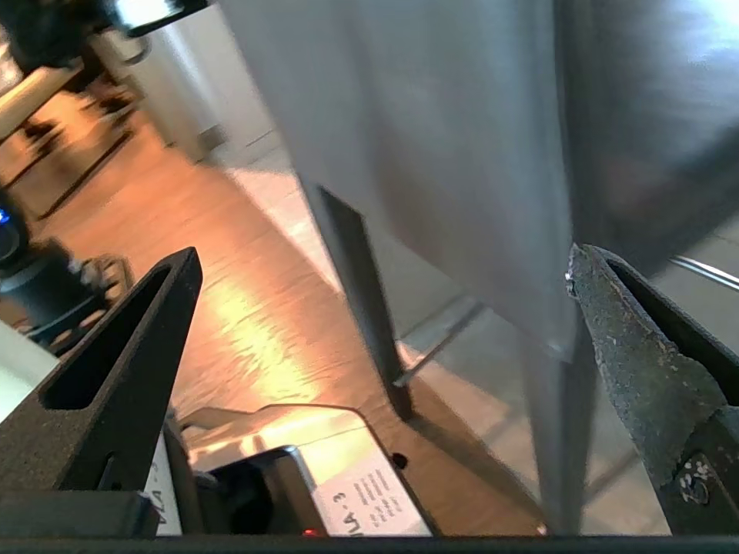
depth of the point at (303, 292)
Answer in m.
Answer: Around 1.165 m.
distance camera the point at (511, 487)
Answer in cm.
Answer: Somewhere near 74.9 cm.
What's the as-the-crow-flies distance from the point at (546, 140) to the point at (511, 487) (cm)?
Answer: It's about 66.8 cm.
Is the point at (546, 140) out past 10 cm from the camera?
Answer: Yes.
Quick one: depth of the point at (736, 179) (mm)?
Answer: Roughly 323 mm.
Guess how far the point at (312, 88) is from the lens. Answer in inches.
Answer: Somewhere near 14.4 in.
